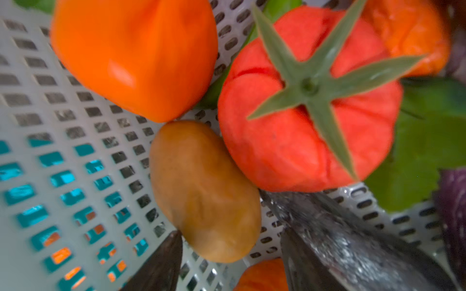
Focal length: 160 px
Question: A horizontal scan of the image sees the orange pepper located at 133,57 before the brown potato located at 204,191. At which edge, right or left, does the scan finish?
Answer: Right.

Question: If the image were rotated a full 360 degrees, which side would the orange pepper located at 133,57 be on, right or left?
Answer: Left.

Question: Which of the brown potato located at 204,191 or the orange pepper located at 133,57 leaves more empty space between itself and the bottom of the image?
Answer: The orange pepper.

